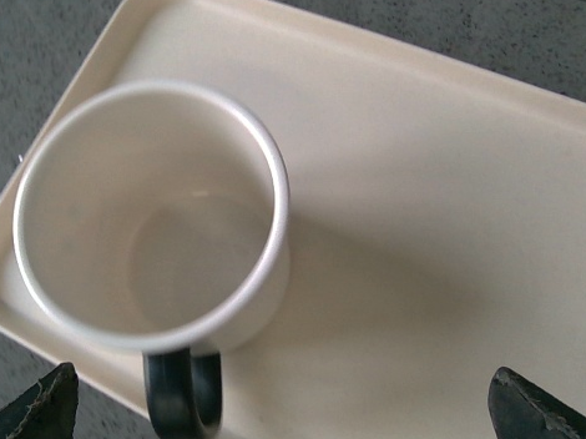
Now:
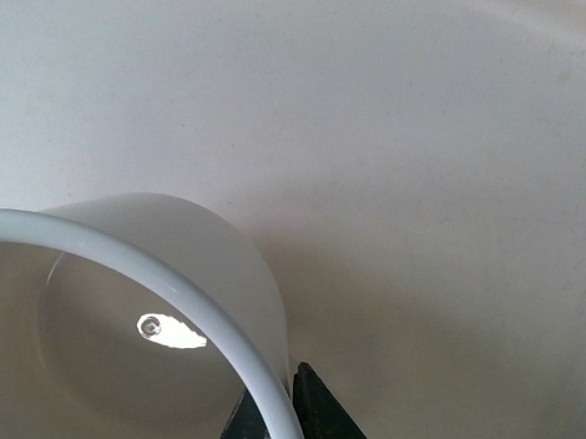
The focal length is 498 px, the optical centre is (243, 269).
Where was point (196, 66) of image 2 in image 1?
[299, 139]
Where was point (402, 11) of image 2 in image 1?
[441, 112]
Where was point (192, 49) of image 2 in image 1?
[297, 128]
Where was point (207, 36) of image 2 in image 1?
[307, 121]
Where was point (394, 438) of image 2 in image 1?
[442, 409]
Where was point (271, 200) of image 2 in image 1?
[349, 229]
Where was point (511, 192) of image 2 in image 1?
[524, 231]
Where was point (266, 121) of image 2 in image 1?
[346, 176]
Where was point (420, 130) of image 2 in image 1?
[456, 187]
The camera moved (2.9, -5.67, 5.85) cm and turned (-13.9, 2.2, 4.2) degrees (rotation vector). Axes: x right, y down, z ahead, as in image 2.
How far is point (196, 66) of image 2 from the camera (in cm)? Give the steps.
Match in image 1: (299, 139)
Lens distortion: small
Corrected for the turn = (299, 139) rotated by (13.9, -2.2, -4.2) degrees = (269, -5)
Disparity in x = 269 - 196 = 73 px
Pixels from centre = 269 - 243 = 26 px
Depth = (focal length * move right - pixels from centre * move ahead) / disparity = (498 * 2.9 - 26 * 5.85) / 73 = (1444.2 - 152.1) / 73 = 1292.1 / 73 = 17.7 cm
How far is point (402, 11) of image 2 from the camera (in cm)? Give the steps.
Match in image 1: (441, 112)
Lens distortion: small
Corrected for the turn = (441, 112) rotated by (13.9, -2.2, -4.2) degrees = (423, -47)
Disparity in y = -47 - 11 = -58 px
Pixels from centre = -47 - 269 = -316 px
Depth = (focal length * move down - pixels from centre * move ahead) / disparity = (498 * (-5.67) - (-316) * 5.85) / (-58) = (-2823.66 - (-1848.6)) / (-58) = -975.06 / (-58) = 16.8 cm
